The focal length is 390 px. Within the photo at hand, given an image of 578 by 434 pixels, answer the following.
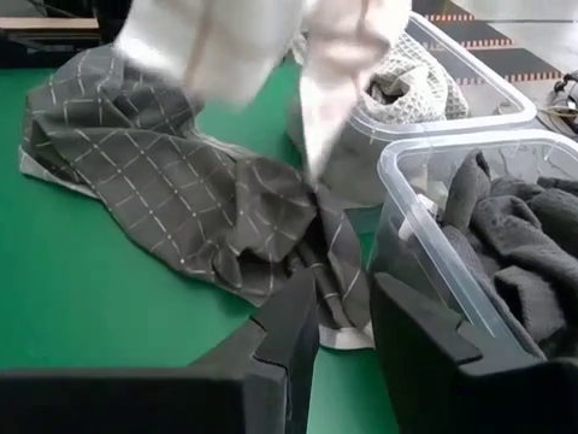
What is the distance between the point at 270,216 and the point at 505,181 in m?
0.197

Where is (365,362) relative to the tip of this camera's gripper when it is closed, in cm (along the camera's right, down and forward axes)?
(4.7, 9.9, 20.4)

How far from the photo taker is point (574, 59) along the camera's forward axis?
3.053 m

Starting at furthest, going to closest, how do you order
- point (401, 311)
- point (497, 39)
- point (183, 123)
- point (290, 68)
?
point (497, 39)
point (290, 68)
point (183, 123)
point (401, 311)

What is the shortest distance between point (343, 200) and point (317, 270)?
11.9 cm

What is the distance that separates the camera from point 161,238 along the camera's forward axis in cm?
37.3

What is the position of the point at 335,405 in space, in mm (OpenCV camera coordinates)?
(35, 142, 291)

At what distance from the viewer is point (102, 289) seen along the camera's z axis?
1.109ft

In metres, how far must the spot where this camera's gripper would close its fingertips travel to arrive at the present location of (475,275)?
0.131

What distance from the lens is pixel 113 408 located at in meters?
0.036

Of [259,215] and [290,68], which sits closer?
[259,215]

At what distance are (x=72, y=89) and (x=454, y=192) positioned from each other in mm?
393

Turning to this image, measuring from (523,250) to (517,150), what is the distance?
115 millimetres

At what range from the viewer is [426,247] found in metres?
0.230

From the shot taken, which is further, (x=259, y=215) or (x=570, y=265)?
(x=259, y=215)

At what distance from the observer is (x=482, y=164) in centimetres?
29.8

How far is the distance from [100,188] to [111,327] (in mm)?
159

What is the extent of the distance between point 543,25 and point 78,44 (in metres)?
4.254

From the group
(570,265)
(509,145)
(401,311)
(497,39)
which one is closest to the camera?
(401,311)

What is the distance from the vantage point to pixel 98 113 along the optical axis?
418mm

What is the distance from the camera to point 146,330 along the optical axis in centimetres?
31.7

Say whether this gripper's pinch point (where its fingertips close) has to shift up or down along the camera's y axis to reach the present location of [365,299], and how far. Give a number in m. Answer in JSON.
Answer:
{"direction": "down", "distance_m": 0.050}

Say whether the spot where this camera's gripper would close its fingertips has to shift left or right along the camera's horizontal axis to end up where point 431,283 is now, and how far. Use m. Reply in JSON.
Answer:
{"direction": "right", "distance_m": 0.079}

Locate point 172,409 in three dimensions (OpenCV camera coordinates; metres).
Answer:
(-0.011, 0.018, 0.036)

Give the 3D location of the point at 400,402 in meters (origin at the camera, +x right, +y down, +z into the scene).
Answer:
(0.025, 0.041, 0.084)

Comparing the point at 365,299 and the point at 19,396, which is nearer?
the point at 19,396

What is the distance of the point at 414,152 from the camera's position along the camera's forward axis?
0.281 m
